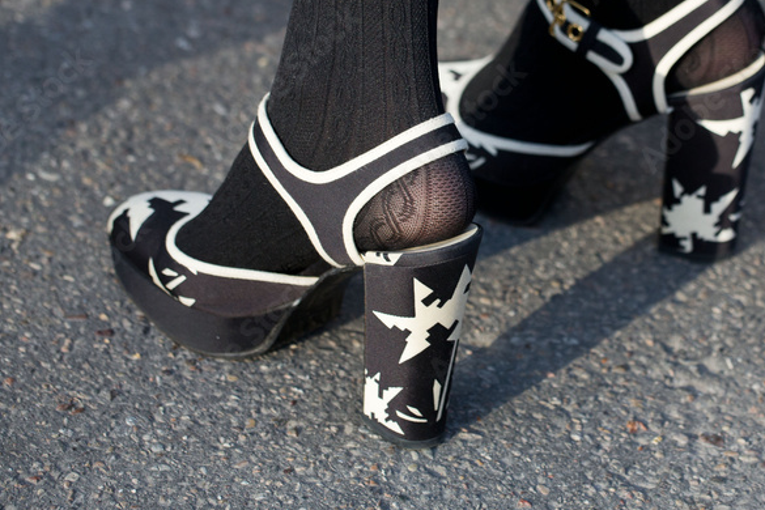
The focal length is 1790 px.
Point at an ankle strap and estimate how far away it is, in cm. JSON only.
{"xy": [347, 181], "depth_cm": 95.6}
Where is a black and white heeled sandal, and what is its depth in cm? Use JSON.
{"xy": [317, 292], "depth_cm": 104.6}
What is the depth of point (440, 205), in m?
0.949
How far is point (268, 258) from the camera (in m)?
1.017
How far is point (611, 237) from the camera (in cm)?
122.9
